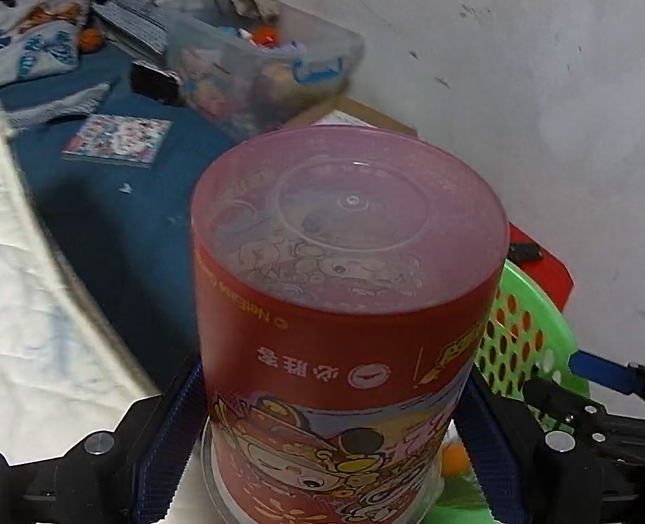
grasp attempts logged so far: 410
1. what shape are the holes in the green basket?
round or oval
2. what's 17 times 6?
102
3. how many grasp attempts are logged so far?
410 grasp attempts
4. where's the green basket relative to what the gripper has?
The green basket is behind and to the right of the red canister between the jaws.
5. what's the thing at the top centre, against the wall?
a clear plastic storage bin
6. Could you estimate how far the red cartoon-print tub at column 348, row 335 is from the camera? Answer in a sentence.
Relative to the camera, the red cartoon-print tub at column 348, row 335 sits at a depth of 58 millimetres.
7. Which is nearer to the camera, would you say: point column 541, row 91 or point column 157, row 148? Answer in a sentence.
Of point column 541, row 91 and point column 157, row 148, the lower depth value goes to point column 541, row 91.
